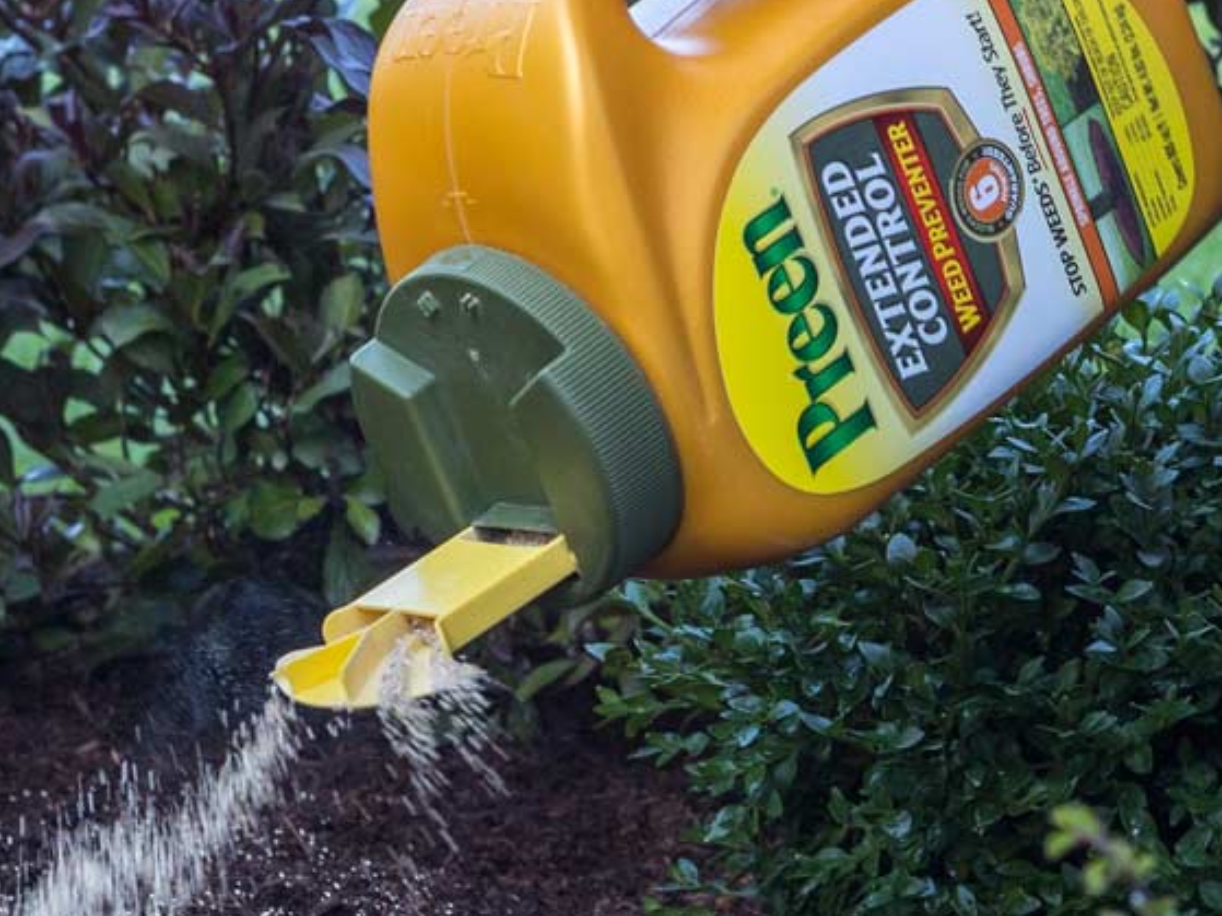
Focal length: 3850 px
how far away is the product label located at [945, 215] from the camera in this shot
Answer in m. Approximately 1.108 metres.
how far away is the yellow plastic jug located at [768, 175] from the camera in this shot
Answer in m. Approximately 1.076 metres.
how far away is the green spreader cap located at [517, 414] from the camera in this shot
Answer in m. Approximately 1.035 metres.
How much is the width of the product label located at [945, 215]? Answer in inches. Best guess: 4.2 inches.
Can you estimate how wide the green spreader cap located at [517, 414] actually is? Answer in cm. Looks like 10.0 centimetres.
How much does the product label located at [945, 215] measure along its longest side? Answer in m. Approximately 0.167 metres.
